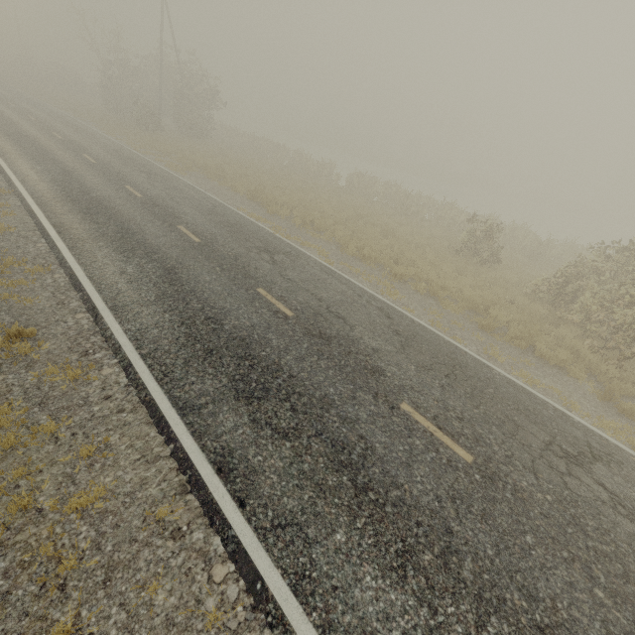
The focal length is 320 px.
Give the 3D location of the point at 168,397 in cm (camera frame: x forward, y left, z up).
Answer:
(545, 256, -137)

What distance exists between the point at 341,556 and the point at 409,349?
508 cm

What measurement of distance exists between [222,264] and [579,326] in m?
12.8

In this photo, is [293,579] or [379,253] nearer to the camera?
[293,579]

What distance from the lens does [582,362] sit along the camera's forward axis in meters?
9.53

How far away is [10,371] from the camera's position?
5406 mm

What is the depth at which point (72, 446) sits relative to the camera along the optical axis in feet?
15.0

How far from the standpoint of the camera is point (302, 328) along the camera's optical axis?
779cm

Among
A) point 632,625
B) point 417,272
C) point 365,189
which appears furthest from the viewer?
point 365,189

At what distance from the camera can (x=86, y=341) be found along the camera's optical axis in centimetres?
632

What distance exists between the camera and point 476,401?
22.8 feet

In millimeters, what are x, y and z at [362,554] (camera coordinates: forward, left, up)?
(4023, -572, -2999)

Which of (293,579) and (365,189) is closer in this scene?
(293,579)

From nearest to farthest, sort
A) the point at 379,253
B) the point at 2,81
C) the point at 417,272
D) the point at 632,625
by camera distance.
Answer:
the point at 632,625
the point at 417,272
the point at 379,253
the point at 2,81

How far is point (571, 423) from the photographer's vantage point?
7.14 m

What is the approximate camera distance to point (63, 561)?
11.2 ft

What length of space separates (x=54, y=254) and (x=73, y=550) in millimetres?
7999

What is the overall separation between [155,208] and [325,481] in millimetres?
12266

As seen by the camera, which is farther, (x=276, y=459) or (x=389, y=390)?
(x=389, y=390)

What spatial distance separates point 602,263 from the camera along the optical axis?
11688 mm

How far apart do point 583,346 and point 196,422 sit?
1134 cm
